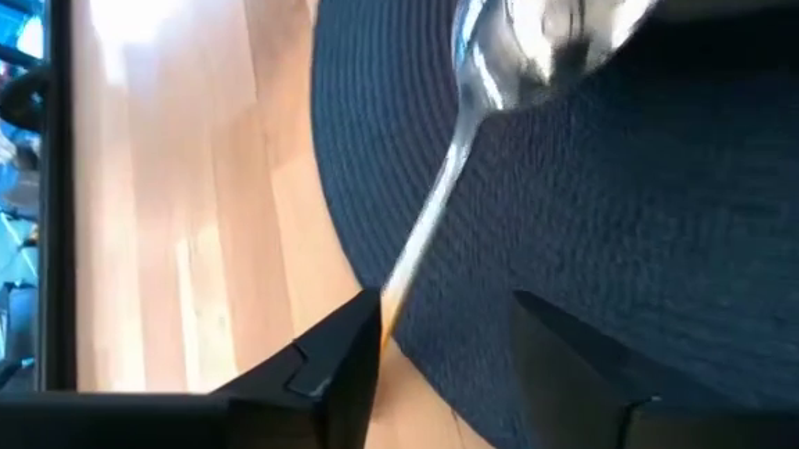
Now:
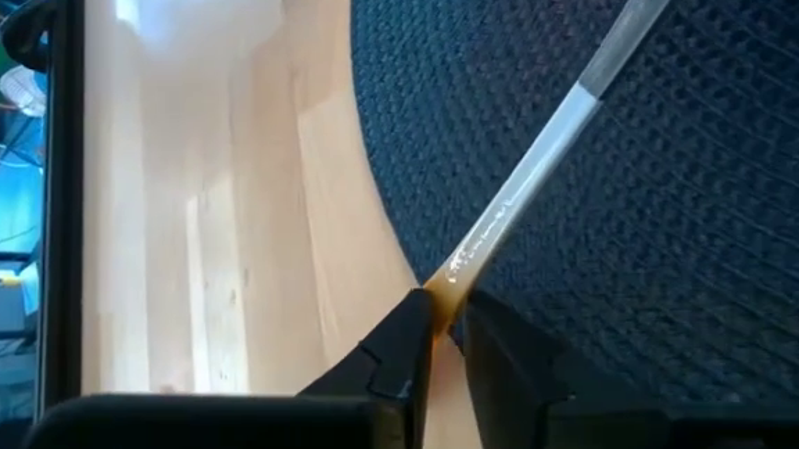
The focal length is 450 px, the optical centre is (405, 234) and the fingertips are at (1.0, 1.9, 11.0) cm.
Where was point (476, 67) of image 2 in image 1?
[402, 138]
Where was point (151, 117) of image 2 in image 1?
[141, 171]
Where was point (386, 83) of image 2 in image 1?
[338, 147]
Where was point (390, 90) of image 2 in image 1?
[341, 153]
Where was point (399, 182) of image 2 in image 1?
[352, 225]
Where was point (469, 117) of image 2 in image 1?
[398, 173]
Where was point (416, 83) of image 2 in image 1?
[360, 148]
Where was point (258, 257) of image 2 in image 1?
[242, 289]
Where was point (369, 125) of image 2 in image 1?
[327, 180]
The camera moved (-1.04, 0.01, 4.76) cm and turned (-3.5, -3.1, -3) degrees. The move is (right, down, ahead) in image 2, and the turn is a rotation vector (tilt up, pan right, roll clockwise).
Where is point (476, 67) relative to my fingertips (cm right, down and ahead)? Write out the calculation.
Match in image 1: (402, 138)
Lens distortion: small
With the camera's turn undone = (402, 138) rotated by (3.5, 3.1, 3) degrees = (432, 109)
Parallax in x = 432 - 476 = -44 px
Pixels from centre = 432 - 405 = 27 px
Depth = (focal length * move right - pixels from centre * move ahead) / parallax = (450 * (-1.04) - 27 * 4.76) / (-44) = (-468 - 128.52) / (-44) = -596.52 / (-44) = 13.6 cm
Right of the camera = (x - centre x) * depth / focal length = (476 - 405) * 13.6 / 450 = 2.1 cm
Down from the camera = (y - centre y) * depth / focal length = (67 - 234) * 13.6 / 450 = -5.0 cm
Offset = (right, down, depth) - fingertips = (2.1, -5.0, 13.6) - (1.0, 1.9, 11.0) = (1.1, -6.9, 2.6) cm
If I closed now, would that point be between the fingertips? no
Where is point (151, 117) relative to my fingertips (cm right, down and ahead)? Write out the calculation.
Match in image 1: (141, 171)
Lens distortion: small
With the camera's turn undone = (141, 171) rotated by (3.5, 3.1, 3) degrees = (174, 132)
Parallax in x = 174 - 151 = 23 px
Pixels from centre = 174 - 405 = -231 px
Depth = (focal length * move right - pixels from centre * move ahead) / parallax = (450 * (-1.04) - (-231) * 4.76) / 23 = (-468 - (-1099.56)) / 23 = 631.56 / 23 = 27.5 cm
Right of the camera: about -15.6 cm
Down from the camera: about -7.3 cm
Offset = (right, down, depth) - fingertips = (-15.6, -7.3, 27.5) - (1.0, 1.9, 11.0) = (-16.6, -9.2, 16.5) cm
If I closed now, would that point be between the fingertips? no
